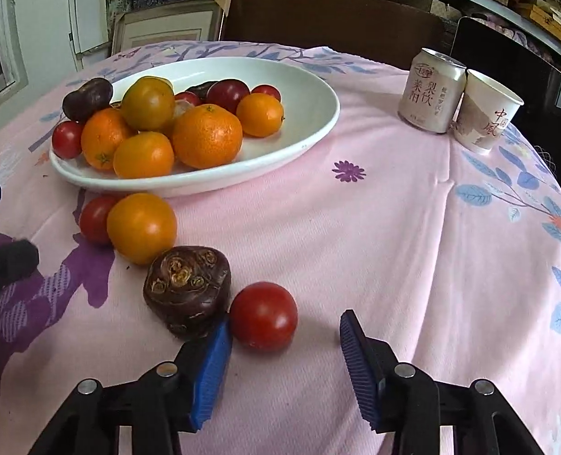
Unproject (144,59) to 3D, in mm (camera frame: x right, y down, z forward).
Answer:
(-253, -317, 410)

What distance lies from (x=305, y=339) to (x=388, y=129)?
9.03 inches

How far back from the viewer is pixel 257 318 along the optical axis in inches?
4.14

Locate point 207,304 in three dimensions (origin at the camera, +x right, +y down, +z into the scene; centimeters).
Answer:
(-3.1, 3.2, 11.2)

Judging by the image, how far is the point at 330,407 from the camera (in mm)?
100

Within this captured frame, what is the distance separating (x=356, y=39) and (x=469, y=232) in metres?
0.964

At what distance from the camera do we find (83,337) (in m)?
0.110

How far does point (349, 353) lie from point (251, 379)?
4.4 cm

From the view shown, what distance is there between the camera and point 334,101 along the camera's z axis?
0.705ft

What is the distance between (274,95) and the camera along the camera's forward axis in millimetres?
232

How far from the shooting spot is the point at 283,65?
27.9 centimetres

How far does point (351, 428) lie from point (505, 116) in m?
0.311

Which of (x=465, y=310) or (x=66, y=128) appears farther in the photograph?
(x=66, y=128)

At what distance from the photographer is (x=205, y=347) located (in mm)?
89

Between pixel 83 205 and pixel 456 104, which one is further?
pixel 456 104

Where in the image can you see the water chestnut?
(188,290)

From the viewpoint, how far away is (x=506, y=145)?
0.890ft
